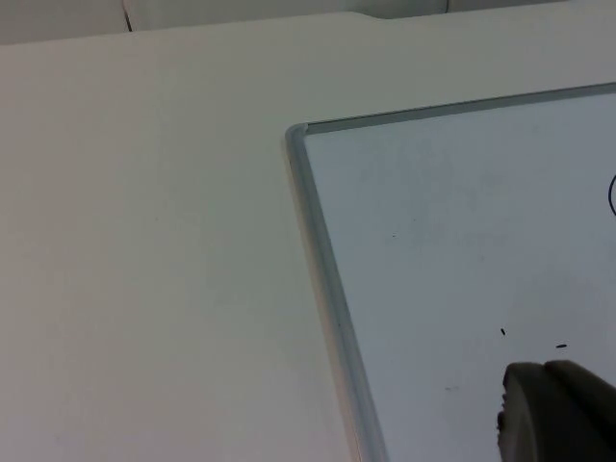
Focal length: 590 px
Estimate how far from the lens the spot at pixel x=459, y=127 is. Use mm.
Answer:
583
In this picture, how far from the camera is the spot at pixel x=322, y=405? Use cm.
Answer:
39.6
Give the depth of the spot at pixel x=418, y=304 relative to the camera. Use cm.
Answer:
44.6
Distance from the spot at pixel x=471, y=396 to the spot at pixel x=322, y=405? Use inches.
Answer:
3.9
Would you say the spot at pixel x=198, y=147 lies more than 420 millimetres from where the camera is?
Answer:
yes
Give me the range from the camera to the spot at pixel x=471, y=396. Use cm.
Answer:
39.9
